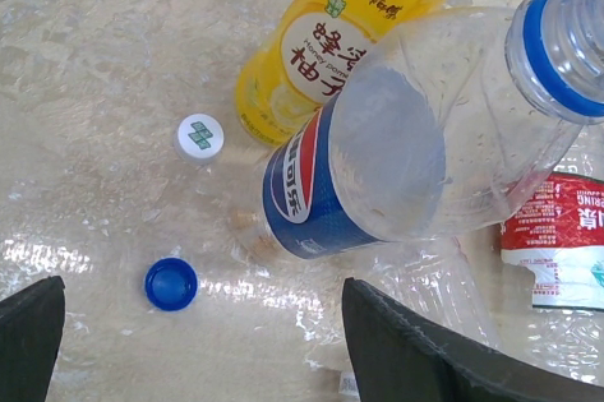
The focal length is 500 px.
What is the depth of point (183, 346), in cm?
28.9
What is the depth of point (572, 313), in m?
0.29
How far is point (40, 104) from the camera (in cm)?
29.8
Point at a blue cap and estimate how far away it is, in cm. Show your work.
Location: (171, 281)
Edges: (144, 284), (197, 284)
Apparent size = 197 - 144 = 53 px
True size ≈ 3.0 cm
Distance from the camera = focal length * true size / apparent size = 500 * 3.0 / 53 = 28.3 cm
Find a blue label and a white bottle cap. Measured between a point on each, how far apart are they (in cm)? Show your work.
Blue label: at (307, 217), depth ≈ 20.6 cm
White bottle cap: at (199, 137), depth ≈ 30.4 cm
Gap in the image plane ≈ 6.9 cm
Depth gap = 30.4 - 20.6 = 9.8 cm
Distance = sqrt(gap in the image plane^2 + depth gap^2) = sqrt(6.9^2 + 9.8^2) = 12.0 cm
